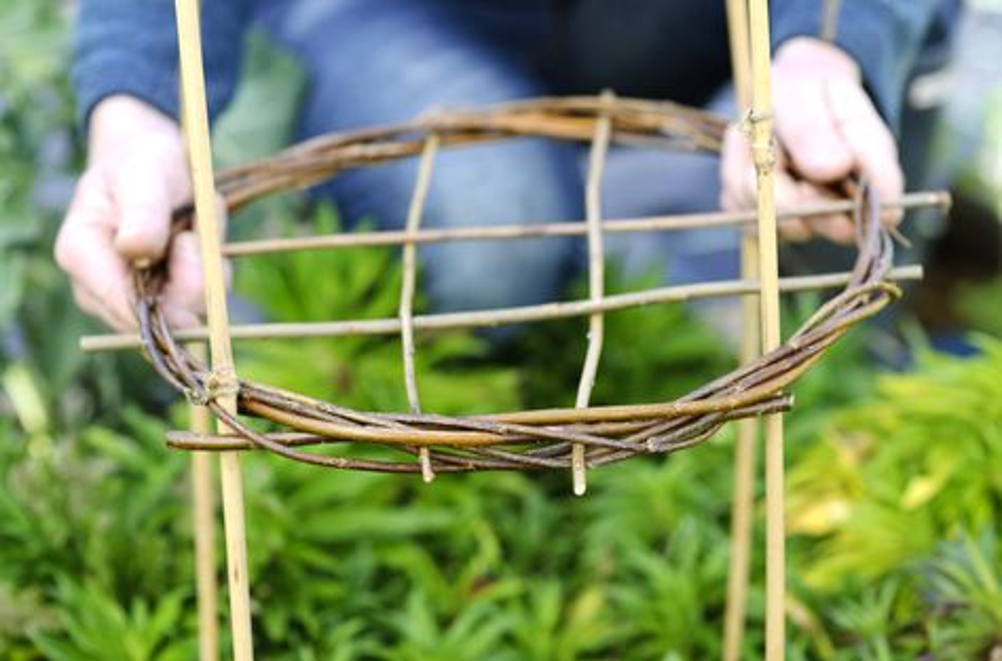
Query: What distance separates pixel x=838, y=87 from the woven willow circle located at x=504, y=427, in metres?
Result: 0.32m
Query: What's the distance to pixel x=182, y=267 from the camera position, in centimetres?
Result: 108cm
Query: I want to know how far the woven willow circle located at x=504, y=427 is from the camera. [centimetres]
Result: 91cm
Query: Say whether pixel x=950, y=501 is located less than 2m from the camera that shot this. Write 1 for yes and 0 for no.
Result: 1
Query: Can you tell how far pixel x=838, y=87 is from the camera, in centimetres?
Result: 110cm
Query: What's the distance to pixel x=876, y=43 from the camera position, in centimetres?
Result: 115cm
